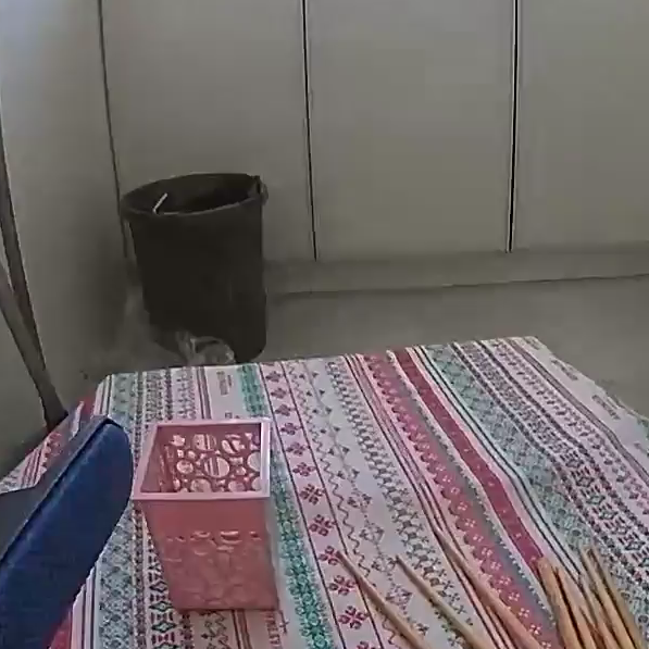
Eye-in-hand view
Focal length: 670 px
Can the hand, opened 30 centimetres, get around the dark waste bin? yep
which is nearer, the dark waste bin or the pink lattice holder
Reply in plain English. the pink lattice holder
